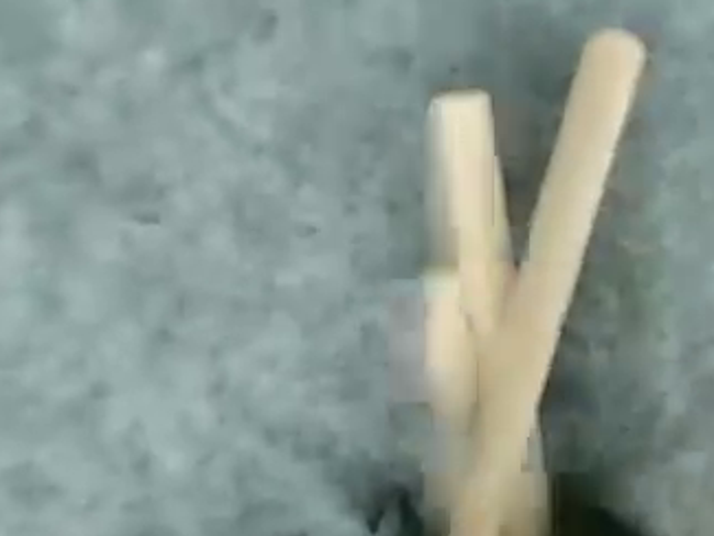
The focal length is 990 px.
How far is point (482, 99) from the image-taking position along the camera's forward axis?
107 mm

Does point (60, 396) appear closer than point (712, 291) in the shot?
Yes

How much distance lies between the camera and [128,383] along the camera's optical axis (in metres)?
0.106

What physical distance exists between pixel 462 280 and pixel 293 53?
0.030 m

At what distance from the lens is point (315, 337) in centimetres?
11.0

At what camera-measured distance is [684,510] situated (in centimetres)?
13.2

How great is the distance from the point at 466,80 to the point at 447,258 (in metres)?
0.019

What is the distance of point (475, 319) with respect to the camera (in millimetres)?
112

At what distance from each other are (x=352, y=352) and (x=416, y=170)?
0.022 meters

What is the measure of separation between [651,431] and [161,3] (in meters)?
0.079

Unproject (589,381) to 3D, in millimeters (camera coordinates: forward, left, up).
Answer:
(122, -29, -14)

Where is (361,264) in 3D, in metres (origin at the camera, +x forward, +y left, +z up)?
(0.110, 0.000, 0.000)

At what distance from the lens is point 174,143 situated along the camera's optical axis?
101 mm

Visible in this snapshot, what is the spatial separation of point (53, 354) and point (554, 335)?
0.175 feet

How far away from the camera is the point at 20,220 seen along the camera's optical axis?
0.326 feet

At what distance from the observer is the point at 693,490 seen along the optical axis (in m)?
0.132

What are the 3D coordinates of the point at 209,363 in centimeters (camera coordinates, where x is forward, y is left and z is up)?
(10.8, 1.6, -1.0)

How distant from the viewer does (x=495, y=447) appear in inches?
4.43
